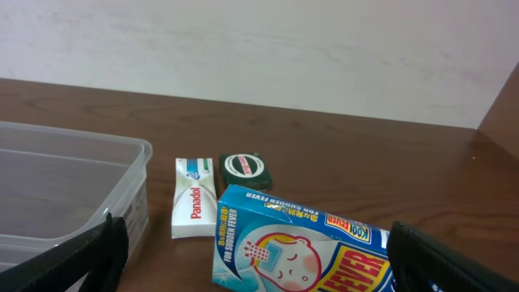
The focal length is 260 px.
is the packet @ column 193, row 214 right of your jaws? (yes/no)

no

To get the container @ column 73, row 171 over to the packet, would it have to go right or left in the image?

right

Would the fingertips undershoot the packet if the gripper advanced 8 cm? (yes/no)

yes

